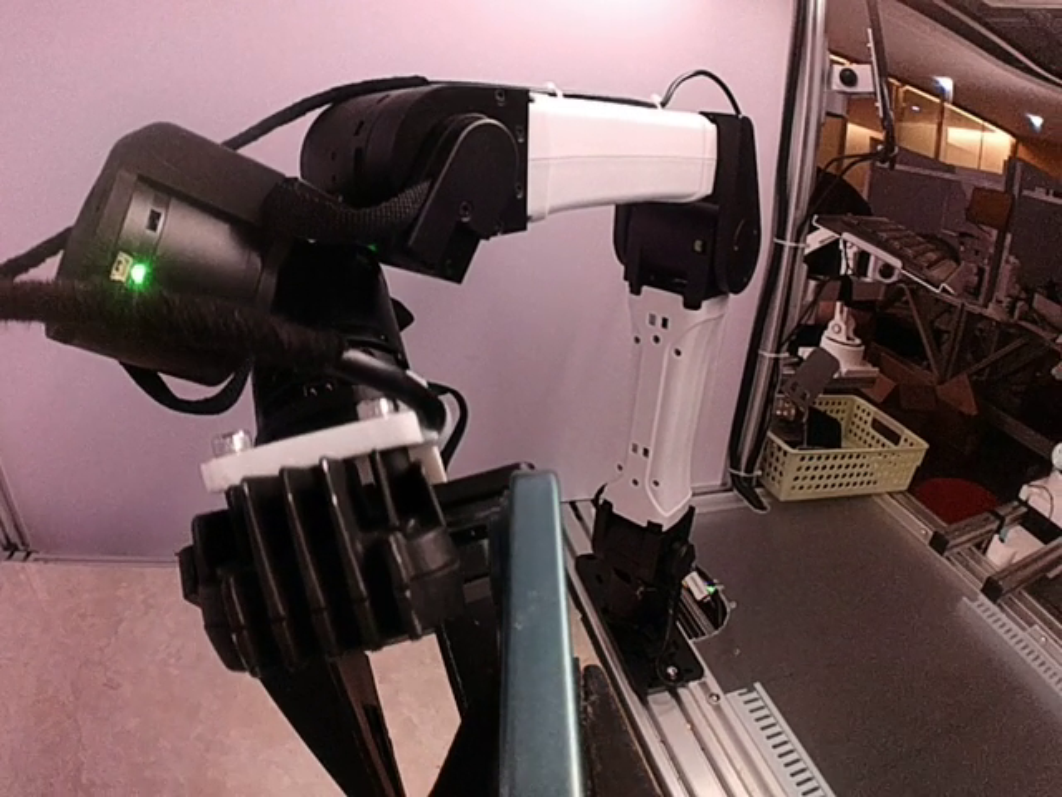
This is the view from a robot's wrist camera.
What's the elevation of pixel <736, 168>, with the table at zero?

Its height is 430 millimeters.

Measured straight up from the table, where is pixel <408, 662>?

It's 0 millimeters up.

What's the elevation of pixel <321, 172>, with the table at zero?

It's 419 millimeters up.

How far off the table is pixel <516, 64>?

It's 518 millimeters up.

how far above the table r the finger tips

I'd estimate 343 millimeters.

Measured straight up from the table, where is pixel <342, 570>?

It's 382 millimeters up.

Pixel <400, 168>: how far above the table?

Its height is 421 millimeters.

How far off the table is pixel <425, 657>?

Its height is 0 millimeters.

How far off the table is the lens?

It's 428 millimeters up.

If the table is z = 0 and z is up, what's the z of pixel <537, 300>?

It's 265 millimeters up.

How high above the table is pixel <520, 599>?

It's 379 millimeters up.

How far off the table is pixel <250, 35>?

Its height is 549 millimeters.

